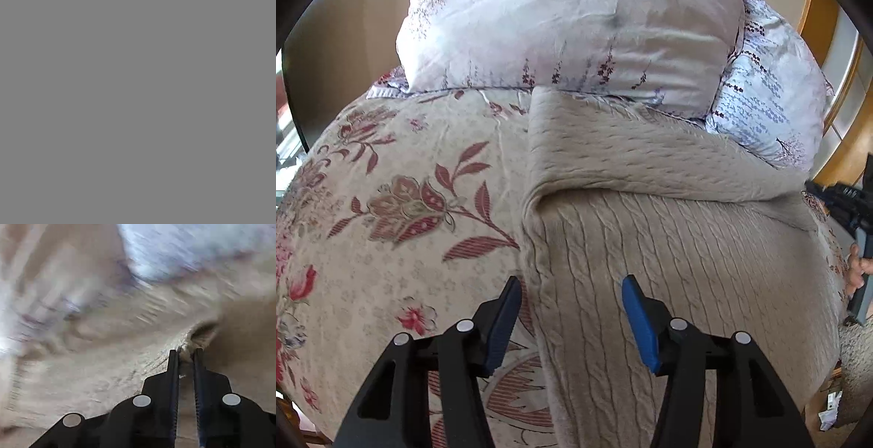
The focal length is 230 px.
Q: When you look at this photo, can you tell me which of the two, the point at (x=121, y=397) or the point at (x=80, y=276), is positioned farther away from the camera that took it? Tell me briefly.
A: The point at (x=80, y=276) is deeper.
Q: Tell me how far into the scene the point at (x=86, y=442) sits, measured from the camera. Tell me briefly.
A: Close to 7.4 cm.
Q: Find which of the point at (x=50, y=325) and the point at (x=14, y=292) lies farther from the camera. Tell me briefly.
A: The more distant is the point at (x=50, y=325).
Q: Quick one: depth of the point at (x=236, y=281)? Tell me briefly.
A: Estimated at 20.9 cm.
